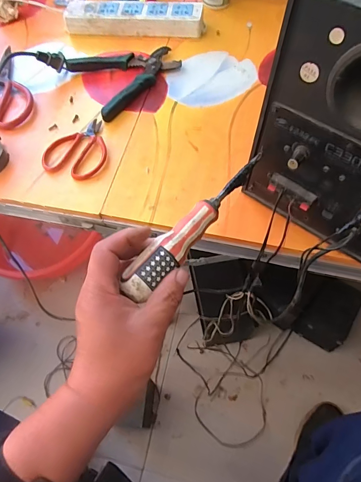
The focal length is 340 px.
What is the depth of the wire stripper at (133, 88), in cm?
52.5
